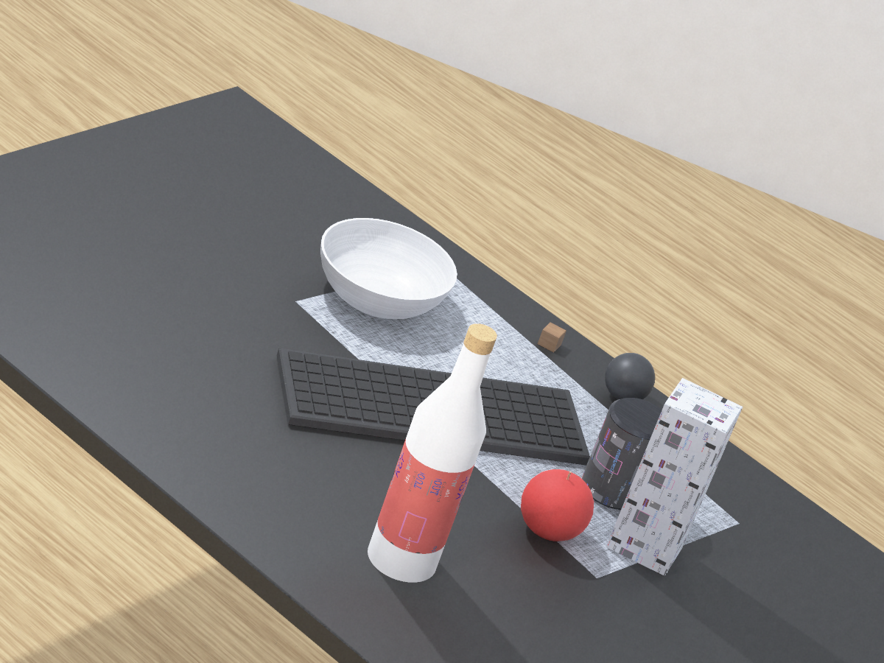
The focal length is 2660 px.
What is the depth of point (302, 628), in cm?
272.6
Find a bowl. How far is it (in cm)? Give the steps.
Pixel: (386, 267)
Edge pixels: (321, 252), (451, 287)
Size in pixels = √((451 − 321)² + (287 − 252)²) = 135 px
Actual size ≈ 16.4 cm
Depth = focal length × actual size ÷ size in pixels = 2660 × 16.4 ÷ 135 = 323.1 cm
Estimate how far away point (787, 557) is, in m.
3.03
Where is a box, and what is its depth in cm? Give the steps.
Pixel: (673, 476)
Edge pixels: (636, 561), (709, 391)
Size in pixels = √((709 − 636)² + (561 − 391)²) = 185 px
Actual size ≈ 21.2 cm
Depth = focal length × actual size ÷ size in pixels = 2660 × 21.2 ÷ 185 = 304.8 cm
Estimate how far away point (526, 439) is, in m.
3.04
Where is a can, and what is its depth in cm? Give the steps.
Pixel: (619, 450)
Edge pixels: (597, 502), (640, 398)
Size in pixels = √((640 − 597)² + (502 − 398)²) = 113 px
Actual size ≈ 12.7 cm
Depth = focal length × actual size ÷ size in pixels = 2660 × 12.7 ÷ 113 = 299.0 cm
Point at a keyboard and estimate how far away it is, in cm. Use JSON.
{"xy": [401, 390], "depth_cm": 305.5}
